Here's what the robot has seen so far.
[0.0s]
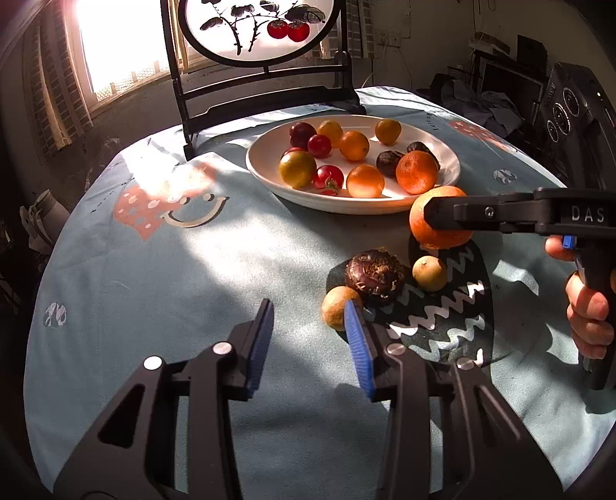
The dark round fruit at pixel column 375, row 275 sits 15 centimeters from the camera.
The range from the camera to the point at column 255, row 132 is 39 centimeters.
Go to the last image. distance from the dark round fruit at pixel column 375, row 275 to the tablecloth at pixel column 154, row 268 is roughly 19 centimeters
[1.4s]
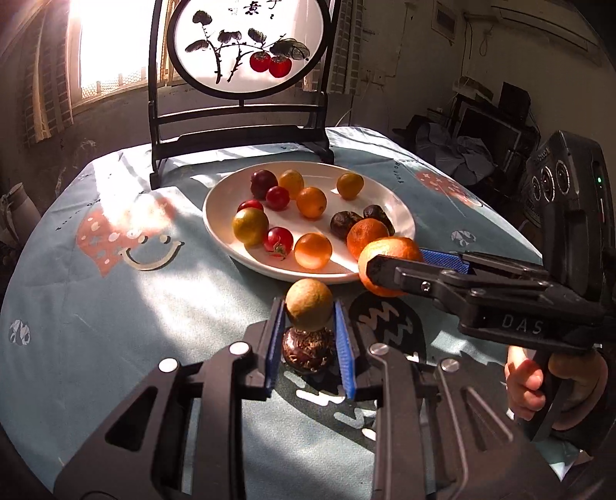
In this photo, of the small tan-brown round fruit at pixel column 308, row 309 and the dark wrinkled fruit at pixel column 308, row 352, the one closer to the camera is the small tan-brown round fruit.
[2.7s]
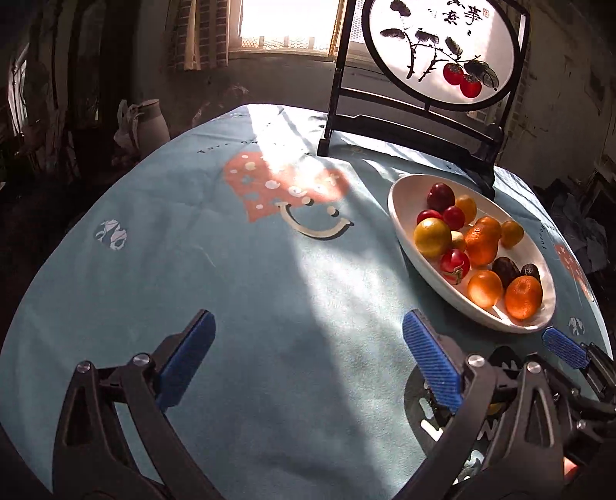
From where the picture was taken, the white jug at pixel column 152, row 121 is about 62 centimeters away.
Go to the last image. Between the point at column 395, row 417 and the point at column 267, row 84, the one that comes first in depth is the point at column 395, row 417.
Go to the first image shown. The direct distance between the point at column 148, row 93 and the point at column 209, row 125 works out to 70 centimeters.
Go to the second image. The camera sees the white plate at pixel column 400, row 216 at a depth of 30 centimeters.
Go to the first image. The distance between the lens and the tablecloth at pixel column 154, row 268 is 18 centimeters.
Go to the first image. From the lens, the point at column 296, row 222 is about 21 centimeters away.
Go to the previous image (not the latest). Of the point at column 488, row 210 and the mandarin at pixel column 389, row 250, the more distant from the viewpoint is the point at column 488, row 210.
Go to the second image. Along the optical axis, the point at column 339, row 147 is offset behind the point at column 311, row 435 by 44 centimeters.
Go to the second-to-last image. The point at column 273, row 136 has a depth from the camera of 45 centimeters.
